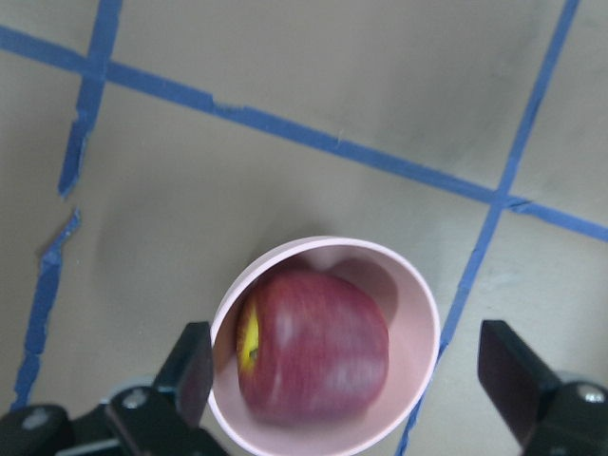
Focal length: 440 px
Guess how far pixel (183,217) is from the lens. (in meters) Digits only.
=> 0.236
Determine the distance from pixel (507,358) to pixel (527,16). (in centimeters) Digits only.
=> 22.6
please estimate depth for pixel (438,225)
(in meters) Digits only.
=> 0.280
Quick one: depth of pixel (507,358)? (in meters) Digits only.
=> 0.122
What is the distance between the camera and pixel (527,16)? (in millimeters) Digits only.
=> 263
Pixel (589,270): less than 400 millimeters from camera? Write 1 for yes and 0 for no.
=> 1
